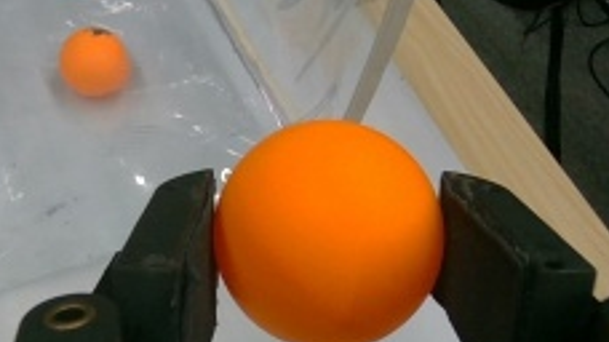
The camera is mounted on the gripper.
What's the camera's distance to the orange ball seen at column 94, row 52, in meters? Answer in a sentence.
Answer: The orange ball seen at column 94, row 52 has a depth from the camera of 0.335 meters.
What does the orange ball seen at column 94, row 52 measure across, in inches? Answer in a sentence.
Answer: The orange ball seen at column 94, row 52 has a width of 1.6 inches.
